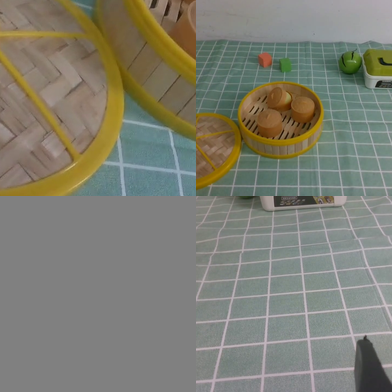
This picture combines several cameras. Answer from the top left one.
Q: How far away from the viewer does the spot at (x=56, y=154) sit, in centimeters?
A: Looks like 32.5 cm.
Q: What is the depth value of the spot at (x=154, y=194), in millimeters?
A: That's 363 mm.
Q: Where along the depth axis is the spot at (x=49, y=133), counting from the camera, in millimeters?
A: I'd estimate 328 mm.
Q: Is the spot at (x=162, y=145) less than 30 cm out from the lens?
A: No
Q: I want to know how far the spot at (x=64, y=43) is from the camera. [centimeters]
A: About 37.5 cm.
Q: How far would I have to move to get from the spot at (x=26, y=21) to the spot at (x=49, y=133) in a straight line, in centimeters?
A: Around 8.9 cm.
